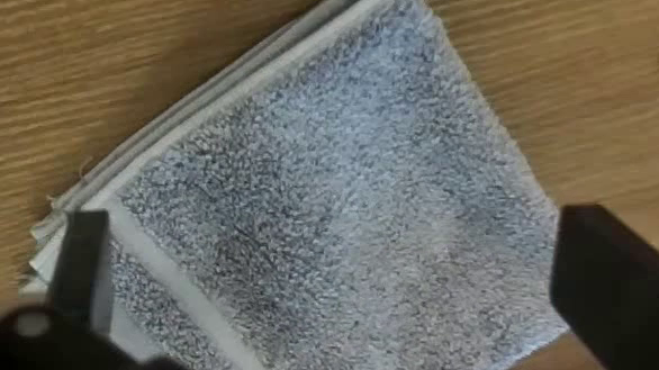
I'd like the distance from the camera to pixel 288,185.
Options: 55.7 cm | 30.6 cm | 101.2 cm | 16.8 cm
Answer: 30.6 cm
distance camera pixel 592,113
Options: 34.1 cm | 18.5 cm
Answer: 34.1 cm
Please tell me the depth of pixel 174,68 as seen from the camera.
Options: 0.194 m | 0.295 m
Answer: 0.295 m
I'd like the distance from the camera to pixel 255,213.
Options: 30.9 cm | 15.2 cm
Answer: 30.9 cm
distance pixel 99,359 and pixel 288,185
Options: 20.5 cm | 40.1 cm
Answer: 20.5 cm
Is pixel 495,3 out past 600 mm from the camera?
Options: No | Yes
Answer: No
